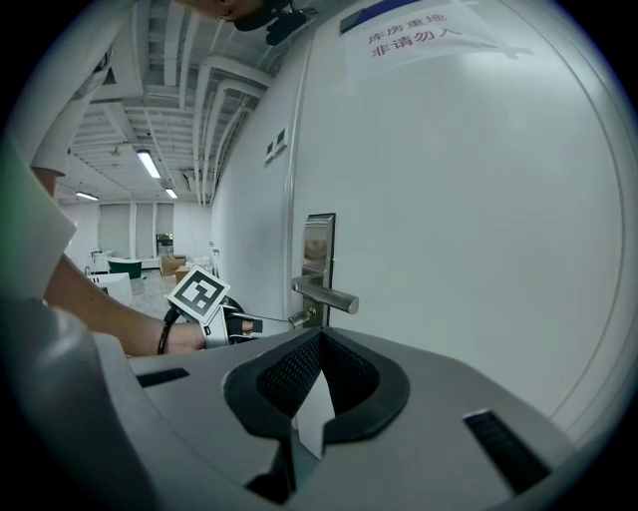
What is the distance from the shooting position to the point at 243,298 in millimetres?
1046

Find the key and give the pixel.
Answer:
[298,317]

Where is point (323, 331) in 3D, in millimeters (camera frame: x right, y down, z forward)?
(2, 54, 97)

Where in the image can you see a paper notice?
[420, 35]

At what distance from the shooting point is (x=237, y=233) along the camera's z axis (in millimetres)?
1101

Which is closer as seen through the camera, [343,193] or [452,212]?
[452,212]

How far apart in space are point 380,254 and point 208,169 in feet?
10.594

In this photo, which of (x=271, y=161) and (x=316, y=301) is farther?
(x=271, y=161)

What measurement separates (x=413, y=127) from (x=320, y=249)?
0.245 meters

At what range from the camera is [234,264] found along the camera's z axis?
124.2 centimetres

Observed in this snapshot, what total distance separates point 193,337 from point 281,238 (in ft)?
1.298

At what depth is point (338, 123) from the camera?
0.785 ft

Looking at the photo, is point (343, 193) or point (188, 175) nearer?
point (343, 193)

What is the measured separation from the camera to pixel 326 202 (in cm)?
27.3

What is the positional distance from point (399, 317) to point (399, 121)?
285 mm

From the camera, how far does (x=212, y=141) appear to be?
4.706ft

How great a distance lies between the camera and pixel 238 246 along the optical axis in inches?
42.28

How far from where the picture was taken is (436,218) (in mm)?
150

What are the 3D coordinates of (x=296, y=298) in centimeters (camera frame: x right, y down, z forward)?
(-5.8, 11.0, 34.8)
